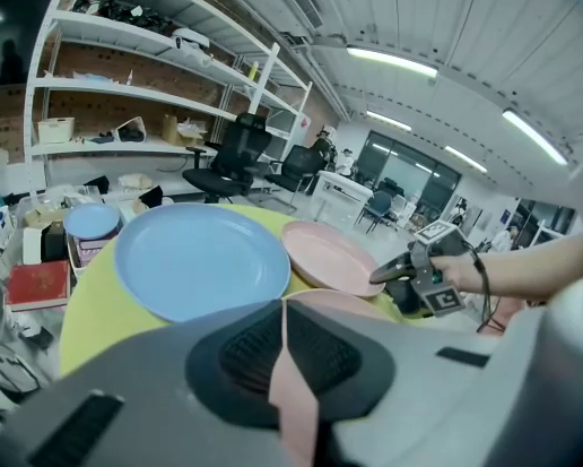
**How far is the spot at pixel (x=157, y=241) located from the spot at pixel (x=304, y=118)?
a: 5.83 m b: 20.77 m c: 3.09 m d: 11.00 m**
c: 3.09 m

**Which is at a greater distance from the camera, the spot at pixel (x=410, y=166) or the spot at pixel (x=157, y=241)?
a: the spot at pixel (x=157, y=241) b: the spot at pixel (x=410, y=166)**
b: the spot at pixel (x=410, y=166)

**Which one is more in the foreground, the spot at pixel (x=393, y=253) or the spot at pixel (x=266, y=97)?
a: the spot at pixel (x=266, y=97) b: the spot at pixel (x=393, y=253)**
a: the spot at pixel (x=266, y=97)

